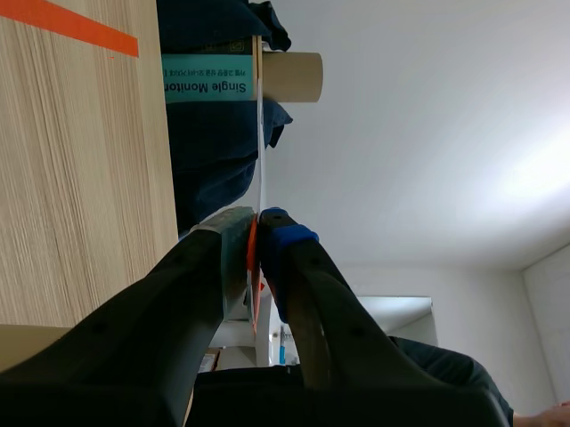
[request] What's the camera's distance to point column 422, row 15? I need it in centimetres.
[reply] ~88.1 cm
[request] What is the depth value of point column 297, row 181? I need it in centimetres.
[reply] ~157.8 cm
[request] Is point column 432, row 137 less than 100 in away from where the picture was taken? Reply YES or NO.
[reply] YES
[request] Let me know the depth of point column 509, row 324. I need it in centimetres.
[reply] ~232.5 cm
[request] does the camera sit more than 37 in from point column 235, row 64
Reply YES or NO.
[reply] NO
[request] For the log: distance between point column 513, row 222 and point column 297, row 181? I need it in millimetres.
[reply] ~1170 mm
